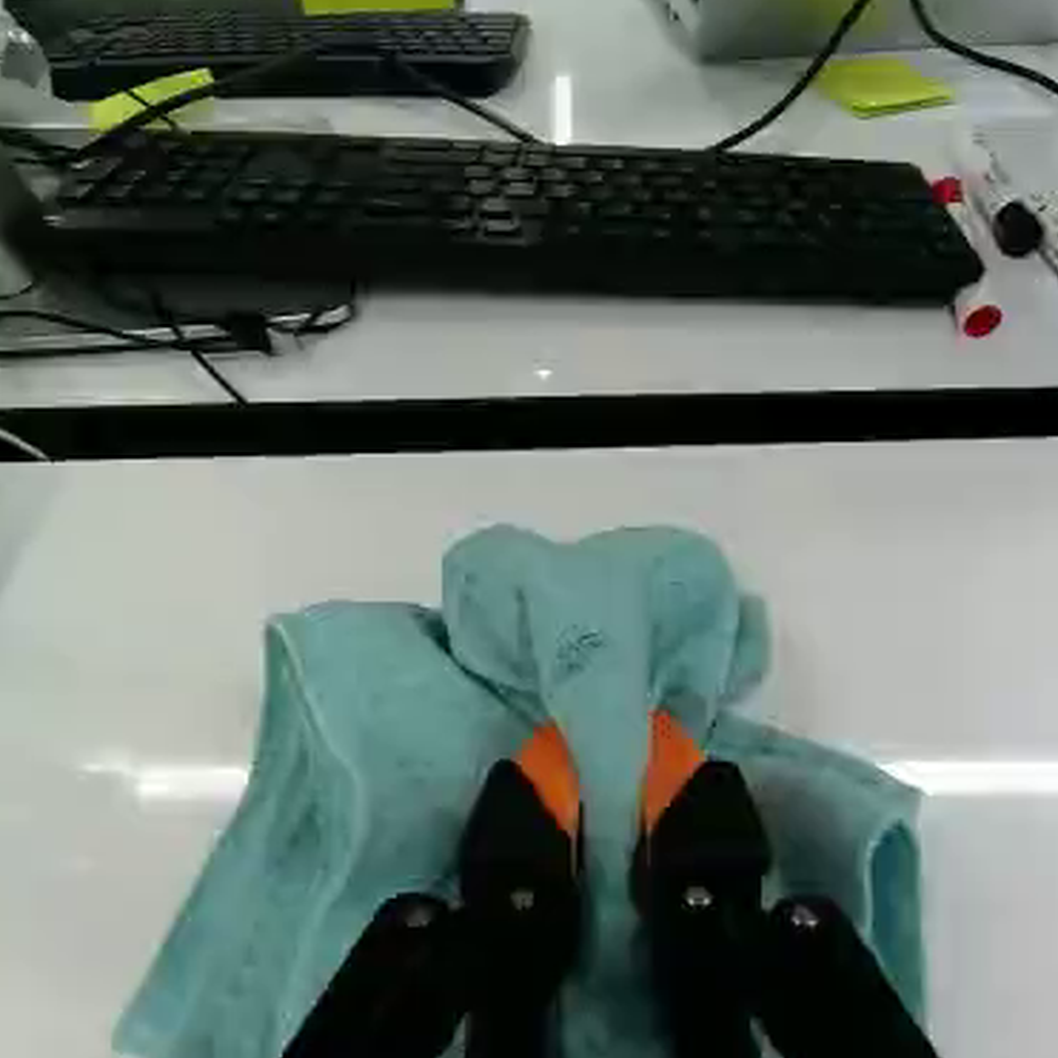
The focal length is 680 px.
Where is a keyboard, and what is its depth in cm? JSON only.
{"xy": [346, 209], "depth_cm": 31.2}
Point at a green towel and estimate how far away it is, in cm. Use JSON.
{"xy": [397, 702], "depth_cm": 17.4}
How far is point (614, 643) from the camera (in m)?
0.15
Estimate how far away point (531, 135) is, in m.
0.40
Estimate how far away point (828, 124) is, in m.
0.42
